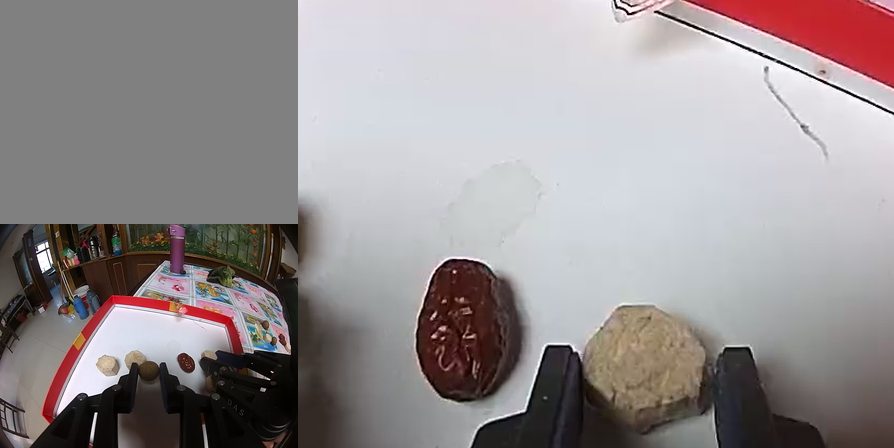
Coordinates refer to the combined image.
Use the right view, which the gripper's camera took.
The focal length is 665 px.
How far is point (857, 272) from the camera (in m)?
0.14
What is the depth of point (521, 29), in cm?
18.8
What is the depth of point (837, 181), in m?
0.15
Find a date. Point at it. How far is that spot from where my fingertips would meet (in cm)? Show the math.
Where the fingertips would meet: pixel (651, 375), depth ≈ 12.9 cm
Date: pixel (461, 345), depth ≈ 12.0 cm
Forward = object depth - fingertip depth = 12.0 - 12.9 = -0.9 cm
Right of the fingertips ≈ -3.6 cm
Down from the fingertips ≈ -0.8 cm
Straight-line distance = sqrt(forward^2 + right^2 + down^2) = sqrt((-0.9)^2 + (-3.6)^2 + (-0.8)^2) = 3.8 cm
